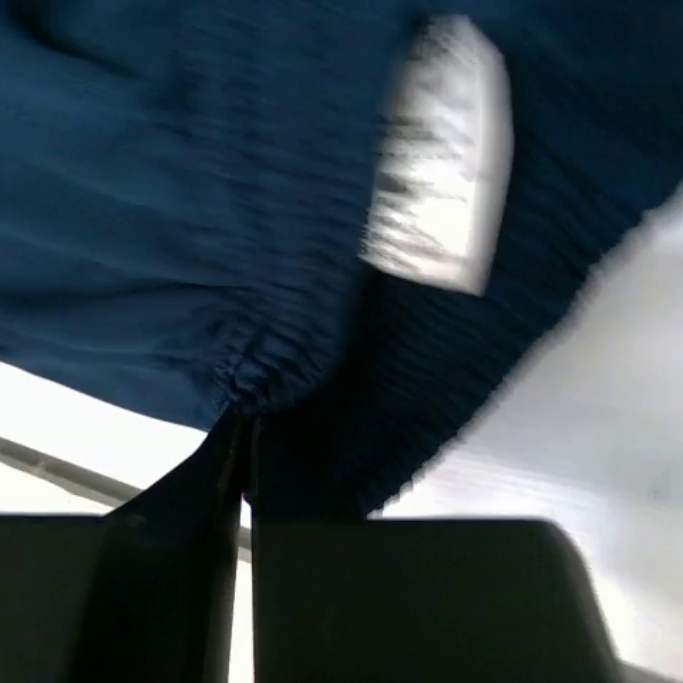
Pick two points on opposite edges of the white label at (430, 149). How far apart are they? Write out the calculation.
Physical size ~ 2.4 cm
Opposite edges: (384, 140), (511, 165)
Size in the image = sqrt((511 - 384)**2 + (165 - 140)**2) = 129 px
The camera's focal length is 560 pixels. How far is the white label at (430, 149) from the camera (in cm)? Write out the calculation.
Distance from the camera = focal length * physical size / size in the image = 560 * 2.4 / 129 = 10.4 cm
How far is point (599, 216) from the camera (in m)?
0.104
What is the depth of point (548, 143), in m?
0.100
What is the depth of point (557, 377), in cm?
13.8
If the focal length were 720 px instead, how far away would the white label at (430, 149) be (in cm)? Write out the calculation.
Distance from the camera = focal length * physical size / size in the image = 720 * 2.4 / 129 = 13.4 cm
